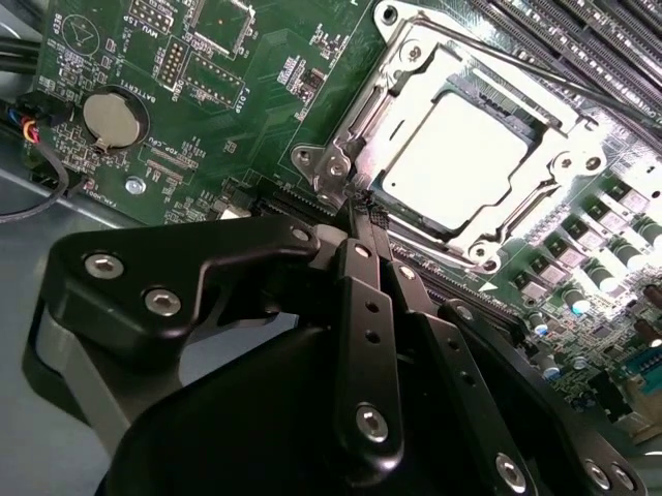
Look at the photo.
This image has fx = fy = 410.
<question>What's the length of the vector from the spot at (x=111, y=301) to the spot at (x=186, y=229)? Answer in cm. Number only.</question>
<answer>2.8</answer>
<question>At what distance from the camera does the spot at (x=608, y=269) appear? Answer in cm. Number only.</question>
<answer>17.8</answer>
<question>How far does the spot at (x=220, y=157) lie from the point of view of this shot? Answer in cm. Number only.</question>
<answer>15.8</answer>
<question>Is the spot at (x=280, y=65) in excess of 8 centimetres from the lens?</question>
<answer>Yes</answer>
